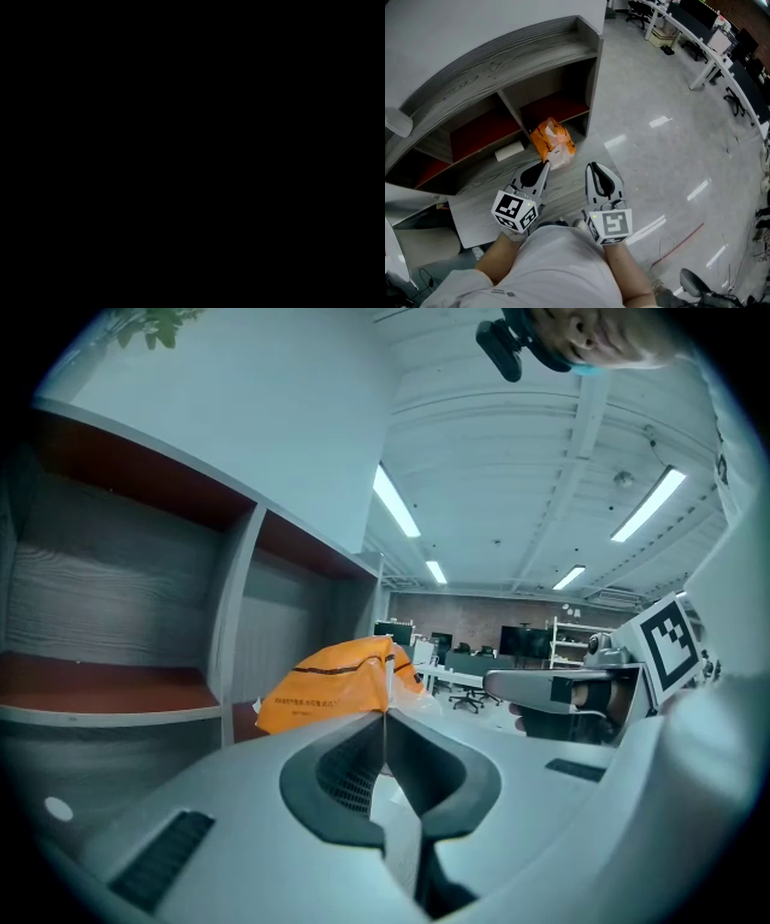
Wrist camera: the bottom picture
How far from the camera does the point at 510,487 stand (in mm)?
1563

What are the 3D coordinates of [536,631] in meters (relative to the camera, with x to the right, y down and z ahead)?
(3.786, 0.352, 3.786)

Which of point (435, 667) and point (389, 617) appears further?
point (389, 617)

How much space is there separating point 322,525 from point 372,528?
9.399ft

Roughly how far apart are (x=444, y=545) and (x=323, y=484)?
325.7 centimetres

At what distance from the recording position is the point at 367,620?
0.37m

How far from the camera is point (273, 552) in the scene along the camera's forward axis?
280 millimetres

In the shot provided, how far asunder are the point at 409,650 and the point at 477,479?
2315 millimetres

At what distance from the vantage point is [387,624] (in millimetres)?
2795

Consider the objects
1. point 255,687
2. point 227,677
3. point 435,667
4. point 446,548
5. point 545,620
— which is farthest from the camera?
point 545,620

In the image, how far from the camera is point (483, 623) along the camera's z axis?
4383 mm

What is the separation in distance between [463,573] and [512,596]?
4.615 feet

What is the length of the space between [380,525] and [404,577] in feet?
6.32

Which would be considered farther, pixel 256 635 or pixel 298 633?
pixel 298 633

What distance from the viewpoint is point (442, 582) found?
4467 mm

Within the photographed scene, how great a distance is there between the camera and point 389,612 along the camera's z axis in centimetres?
537.2

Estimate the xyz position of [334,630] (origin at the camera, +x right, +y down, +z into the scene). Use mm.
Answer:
(-117, 29, 406)

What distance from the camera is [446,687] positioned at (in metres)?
4.00

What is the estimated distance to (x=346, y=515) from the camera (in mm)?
452

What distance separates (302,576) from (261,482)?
19.7cm

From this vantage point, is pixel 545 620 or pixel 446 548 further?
pixel 545 620

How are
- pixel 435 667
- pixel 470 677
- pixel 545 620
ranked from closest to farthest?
pixel 470 677
pixel 435 667
pixel 545 620

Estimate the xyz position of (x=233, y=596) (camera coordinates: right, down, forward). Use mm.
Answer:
(-143, -20, 142)
